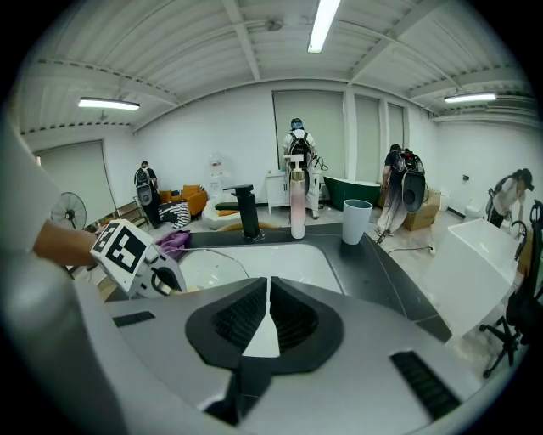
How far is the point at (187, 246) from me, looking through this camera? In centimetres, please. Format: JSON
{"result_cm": 41.3}
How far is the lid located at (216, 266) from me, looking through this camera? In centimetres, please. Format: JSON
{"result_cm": 35.9}
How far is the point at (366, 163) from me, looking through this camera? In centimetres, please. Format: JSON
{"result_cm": 248.9}
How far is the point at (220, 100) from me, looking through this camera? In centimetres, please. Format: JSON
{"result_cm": 212.5}
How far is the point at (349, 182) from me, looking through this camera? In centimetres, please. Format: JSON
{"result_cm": 217.8}
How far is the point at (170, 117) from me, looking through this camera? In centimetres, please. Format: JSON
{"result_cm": 224.3}
